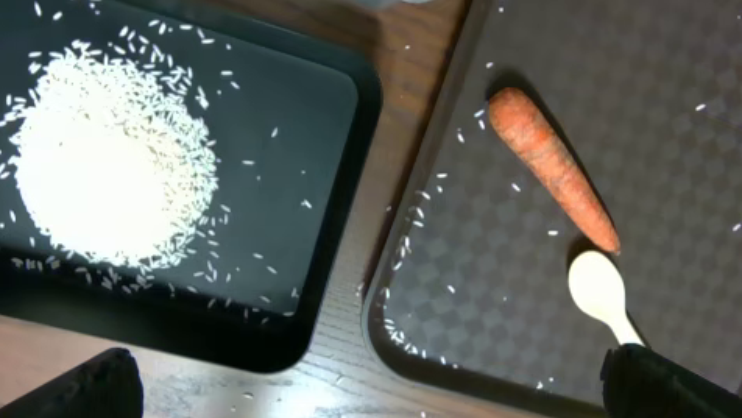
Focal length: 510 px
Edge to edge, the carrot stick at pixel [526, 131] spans 23 millimeters.
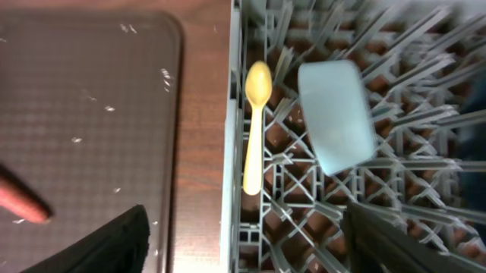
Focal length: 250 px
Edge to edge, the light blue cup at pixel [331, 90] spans 57 millimeters.
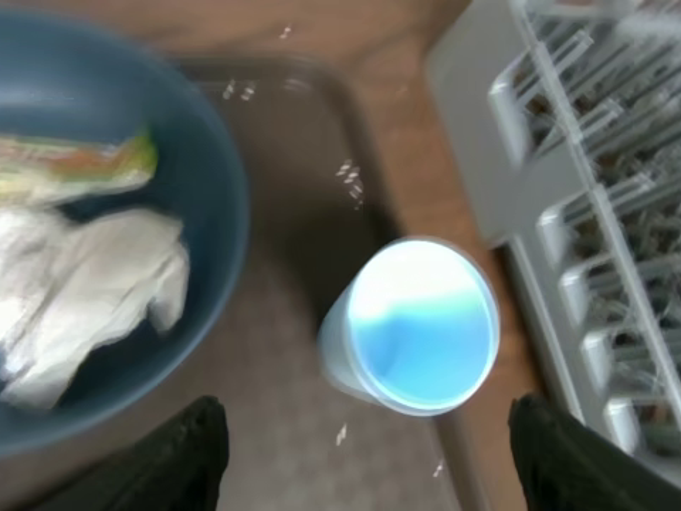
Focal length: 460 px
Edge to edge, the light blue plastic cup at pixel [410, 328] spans 75 millimeters.
